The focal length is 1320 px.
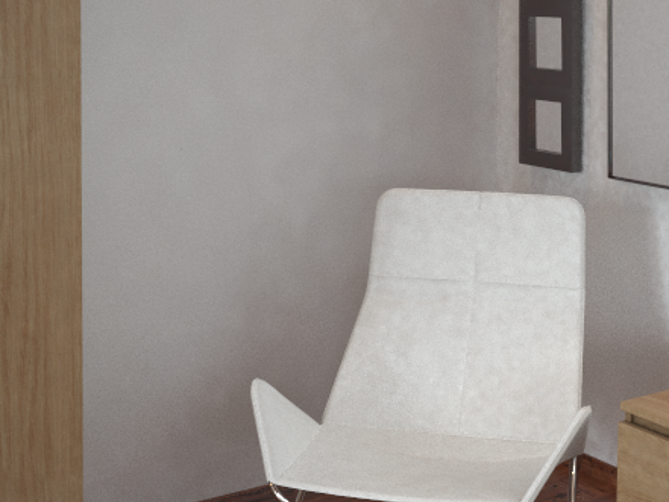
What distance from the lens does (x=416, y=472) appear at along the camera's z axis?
2813mm

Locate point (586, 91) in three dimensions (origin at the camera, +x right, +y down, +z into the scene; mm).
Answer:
(656, -412, 3405)

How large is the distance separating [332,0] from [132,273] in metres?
0.85

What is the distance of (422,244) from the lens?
3.16 metres

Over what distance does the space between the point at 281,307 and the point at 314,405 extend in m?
0.29

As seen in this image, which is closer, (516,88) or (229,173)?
(229,173)

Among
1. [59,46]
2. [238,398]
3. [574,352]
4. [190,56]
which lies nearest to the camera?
[59,46]

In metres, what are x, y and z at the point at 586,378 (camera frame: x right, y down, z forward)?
(0.67, 0.34, 3.54)

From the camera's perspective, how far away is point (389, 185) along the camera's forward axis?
3.60 metres

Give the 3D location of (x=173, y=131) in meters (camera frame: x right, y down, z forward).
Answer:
(-0.38, -0.29, 3.25)

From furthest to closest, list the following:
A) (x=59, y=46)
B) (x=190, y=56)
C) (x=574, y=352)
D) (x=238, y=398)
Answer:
(x=238, y=398) → (x=190, y=56) → (x=574, y=352) → (x=59, y=46)

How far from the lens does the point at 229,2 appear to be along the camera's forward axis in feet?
10.7

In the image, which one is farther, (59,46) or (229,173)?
(229,173)

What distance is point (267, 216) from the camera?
135 inches

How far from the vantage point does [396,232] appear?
3.18 meters

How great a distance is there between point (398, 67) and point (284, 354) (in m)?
0.81

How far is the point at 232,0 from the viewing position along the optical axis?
129 inches

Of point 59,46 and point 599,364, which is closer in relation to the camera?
point 59,46

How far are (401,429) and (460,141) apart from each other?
3.15 ft

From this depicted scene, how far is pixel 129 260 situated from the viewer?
10.7 feet

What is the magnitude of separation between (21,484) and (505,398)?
3.44ft

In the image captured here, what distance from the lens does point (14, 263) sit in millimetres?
2497

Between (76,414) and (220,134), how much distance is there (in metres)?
0.94
